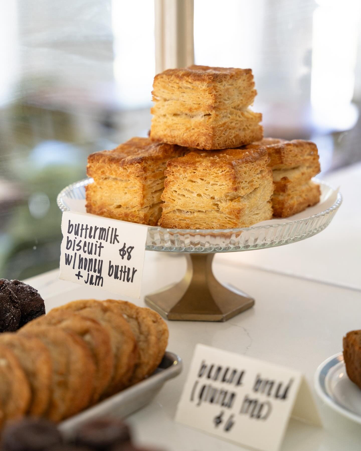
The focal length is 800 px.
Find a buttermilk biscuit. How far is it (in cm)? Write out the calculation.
Pixel: (217, 190)
Endpoints: (162, 200), (271, 180)
Size in the image = sqrt((271 - 162)^2 + (200 - 180)^2) = 111 px
Real size ≈ 10.3 cm
Depth = focal length * real size / size in the image = 800 * 10.3 / 111 = 74.2 cm
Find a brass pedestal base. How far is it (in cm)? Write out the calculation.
Pixel: (199, 295)
Endpoints: (146, 296), (254, 300)
Size in the image = sqrt((254 - 146)^2 + (300 - 296)^2) = 108 px
Real size ≈ 10.9 cm
Depth = focal length * real size / size in the image = 800 * 10.9 / 108 = 80.7 cm
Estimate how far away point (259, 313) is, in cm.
80.7
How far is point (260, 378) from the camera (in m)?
0.580
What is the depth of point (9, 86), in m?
0.867
